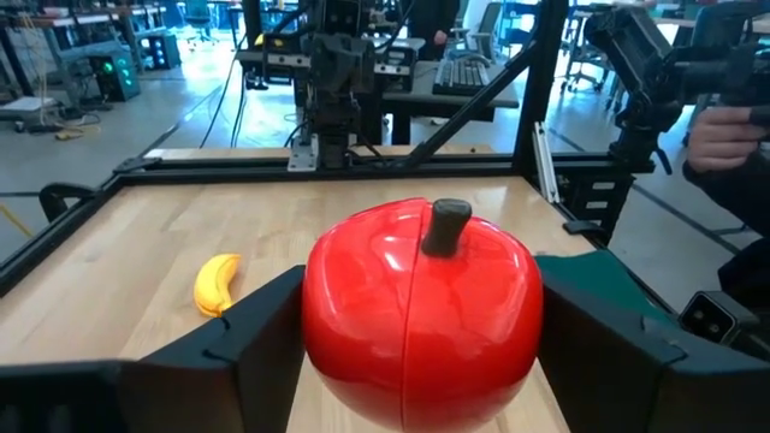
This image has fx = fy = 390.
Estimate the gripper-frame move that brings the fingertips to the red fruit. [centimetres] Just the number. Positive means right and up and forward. [-0.3, 1.6, -2.9]
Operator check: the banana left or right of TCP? left
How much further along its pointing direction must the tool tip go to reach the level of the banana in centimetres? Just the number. 28.5
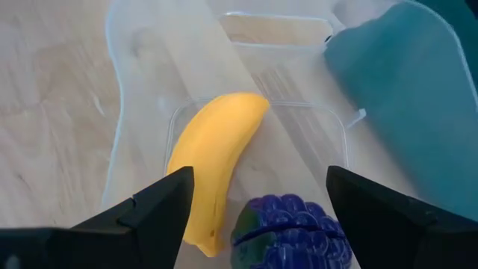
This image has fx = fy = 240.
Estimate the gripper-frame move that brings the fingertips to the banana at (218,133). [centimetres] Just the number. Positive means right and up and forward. [-2.2, 1.4, 2.2]
